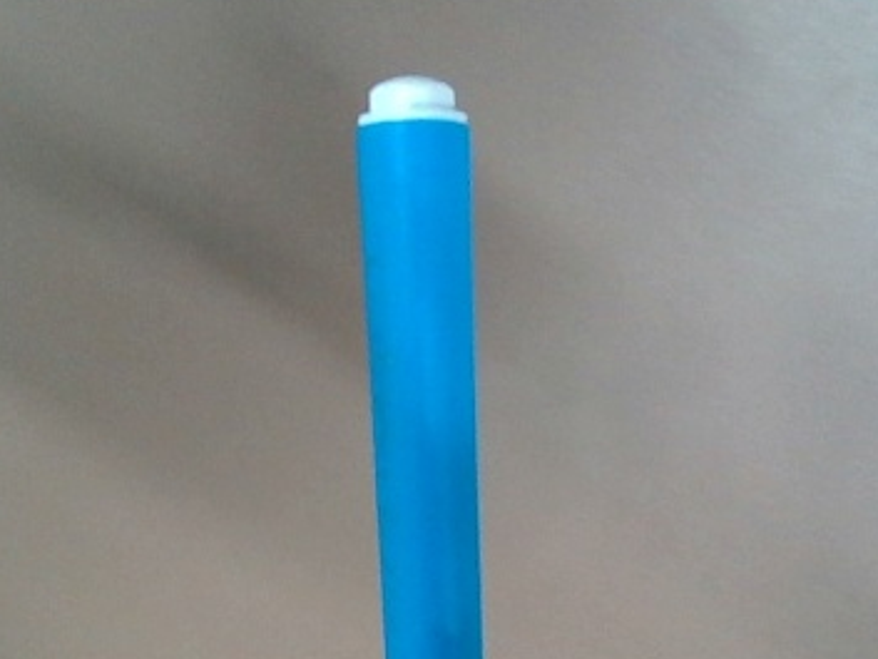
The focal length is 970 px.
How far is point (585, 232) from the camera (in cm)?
31.9
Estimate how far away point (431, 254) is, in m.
0.13
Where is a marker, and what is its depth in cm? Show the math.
Pixel: (414, 150)
Edges: (379, 518), (476, 516)
Size in the image = √((476 − 379)² + (518 − 516)²) = 97 px
True size ≈ 1.4 cm
Depth = focal length × true size ÷ size in the image = 970 × 1.4 ÷ 97 = 14.0 cm
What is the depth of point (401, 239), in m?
0.13
